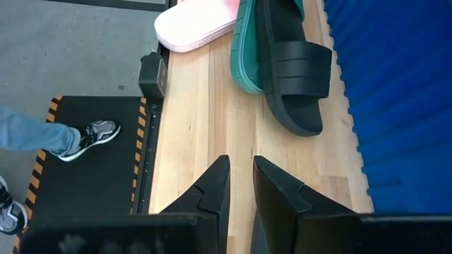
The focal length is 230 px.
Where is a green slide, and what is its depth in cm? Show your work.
Pixel: (244, 49)
Endpoints: (231, 48), (257, 46)
Size in the image = sqrt((257 - 231)^2 + (48 - 46)^2) = 26 px
Physical size ≈ 3.6 cm
Depth = focal length * physical size / size in the image = 230 * 3.6 / 26 = 31.8 cm
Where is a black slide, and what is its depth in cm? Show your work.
Pixel: (294, 59)
Endpoints: (259, 69), (330, 65)
Size in the image = sqrt((330 - 259)^2 + (69 - 65)^2) = 71 px
Physical size ≈ 9.2 cm
Depth = focal length * physical size / size in the image = 230 * 9.2 / 71 = 29.8 cm
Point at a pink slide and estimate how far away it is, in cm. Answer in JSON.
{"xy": [200, 20], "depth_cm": 36.8}
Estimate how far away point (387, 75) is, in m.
0.293
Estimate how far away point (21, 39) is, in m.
1.266
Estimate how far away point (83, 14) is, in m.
1.376
